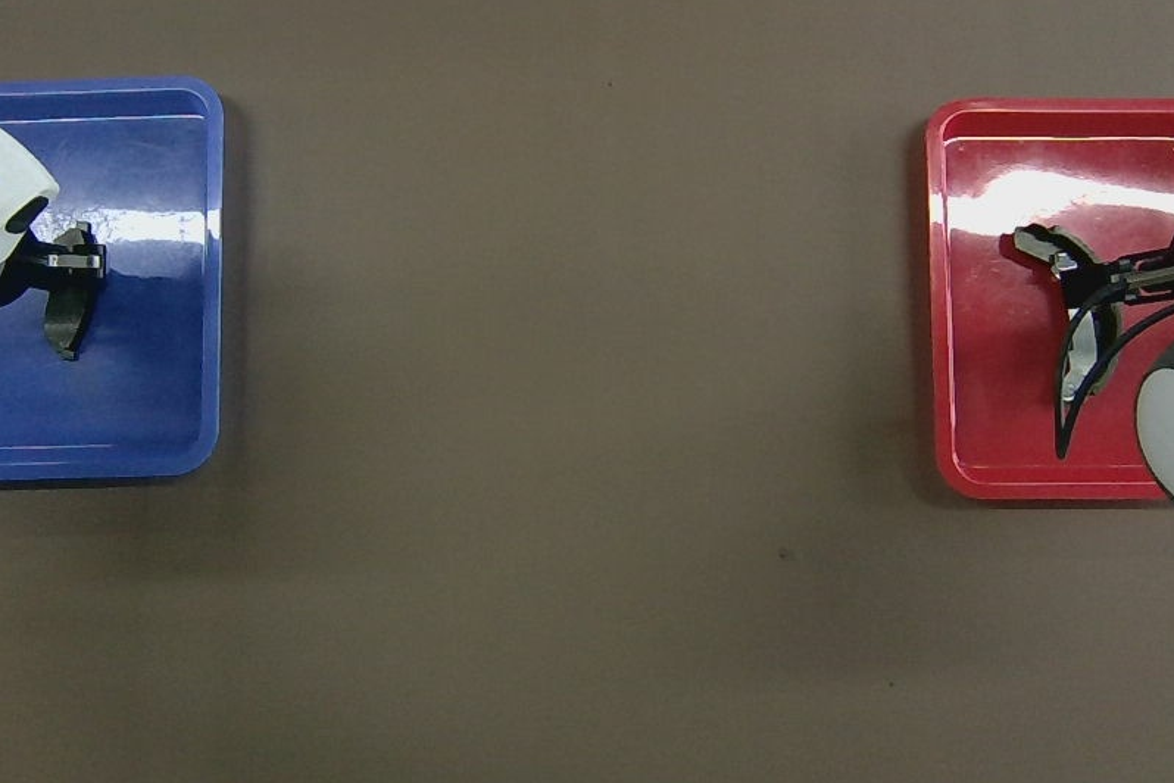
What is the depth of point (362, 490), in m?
0.842
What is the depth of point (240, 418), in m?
0.845
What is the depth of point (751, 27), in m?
0.887
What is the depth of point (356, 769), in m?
0.815
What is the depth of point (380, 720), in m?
0.817
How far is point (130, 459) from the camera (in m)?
0.823
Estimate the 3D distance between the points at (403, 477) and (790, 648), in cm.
34.8
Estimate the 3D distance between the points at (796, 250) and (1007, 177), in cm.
19.5
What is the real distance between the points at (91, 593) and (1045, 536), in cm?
78.6
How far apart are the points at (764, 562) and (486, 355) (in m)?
0.290
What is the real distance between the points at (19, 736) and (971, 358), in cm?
83.8
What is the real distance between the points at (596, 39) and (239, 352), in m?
0.408
